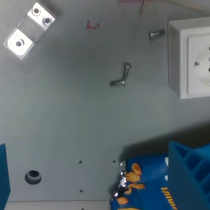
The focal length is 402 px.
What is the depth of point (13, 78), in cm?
41.7
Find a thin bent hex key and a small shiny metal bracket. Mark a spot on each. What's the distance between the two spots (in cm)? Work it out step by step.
Thin bent hex key: at (191, 5), depth ≈ 39.0 cm
Small shiny metal bracket: at (29, 30), depth ≈ 37.7 cm
Offset across the image ≈ 15.6 cm
Depth offset = 39.0 - 37.7 = 1.3 cm
Straight-line distance = √(offset across the image² + depth offset²) = √(15.6² + 1.3²) = 15.7 cm
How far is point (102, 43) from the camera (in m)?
0.403
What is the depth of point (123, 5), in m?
0.388
